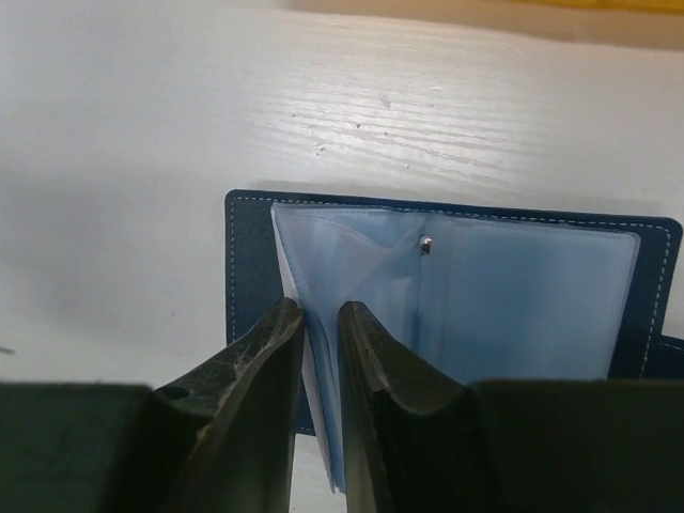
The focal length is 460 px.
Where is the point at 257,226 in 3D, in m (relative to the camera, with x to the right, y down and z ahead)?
(-0.037, -0.013, 0.199)

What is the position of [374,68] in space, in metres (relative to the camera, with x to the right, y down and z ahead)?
(0.013, -0.075, 0.184)

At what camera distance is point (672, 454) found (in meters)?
0.032

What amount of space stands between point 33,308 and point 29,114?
0.099 m

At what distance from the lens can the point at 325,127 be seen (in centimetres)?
19.1

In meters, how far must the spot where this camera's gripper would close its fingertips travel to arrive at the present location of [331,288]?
0.015

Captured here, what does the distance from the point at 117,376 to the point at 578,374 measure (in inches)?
8.17

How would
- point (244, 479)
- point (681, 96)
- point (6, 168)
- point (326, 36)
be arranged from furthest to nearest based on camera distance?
point (6, 168), point (326, 36), point (681, 96), point (244, 479)

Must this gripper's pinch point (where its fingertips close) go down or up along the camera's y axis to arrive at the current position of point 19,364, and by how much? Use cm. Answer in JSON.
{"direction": "down", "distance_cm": 4.1}

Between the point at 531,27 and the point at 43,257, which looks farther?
the point at 43,257

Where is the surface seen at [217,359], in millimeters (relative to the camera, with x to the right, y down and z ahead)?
(-25, 21, 93)

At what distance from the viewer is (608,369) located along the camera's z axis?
169mm

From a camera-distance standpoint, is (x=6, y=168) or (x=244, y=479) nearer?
(x=244, y=479)

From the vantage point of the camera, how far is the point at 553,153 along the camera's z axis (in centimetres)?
17.3

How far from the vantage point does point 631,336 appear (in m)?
0.167

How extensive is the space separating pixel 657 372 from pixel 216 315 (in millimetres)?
176

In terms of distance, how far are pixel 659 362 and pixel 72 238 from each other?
259mm

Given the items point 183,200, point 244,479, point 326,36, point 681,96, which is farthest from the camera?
point 183,200

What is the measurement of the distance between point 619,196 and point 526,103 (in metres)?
0.048

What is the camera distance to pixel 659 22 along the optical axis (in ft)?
0.529

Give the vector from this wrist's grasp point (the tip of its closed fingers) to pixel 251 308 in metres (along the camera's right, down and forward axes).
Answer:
(-0.033, 0.005, 0.055)

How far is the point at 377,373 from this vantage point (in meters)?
0.085

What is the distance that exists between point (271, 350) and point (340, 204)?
4.05 inches

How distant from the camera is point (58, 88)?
0.218 m

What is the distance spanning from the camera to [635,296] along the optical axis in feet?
0.544

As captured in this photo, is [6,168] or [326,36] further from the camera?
[6,168]

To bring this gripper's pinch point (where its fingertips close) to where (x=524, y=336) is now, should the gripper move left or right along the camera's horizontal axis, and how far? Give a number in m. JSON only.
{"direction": "right", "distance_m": 0.075}
